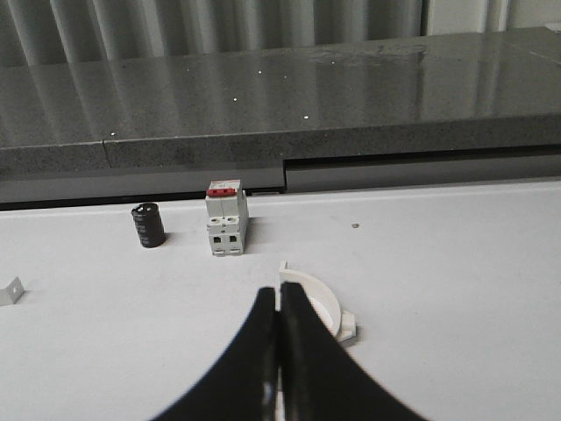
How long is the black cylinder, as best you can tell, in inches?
2.1 in

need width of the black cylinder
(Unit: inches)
1.1 in

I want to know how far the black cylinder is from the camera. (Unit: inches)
19.2 in

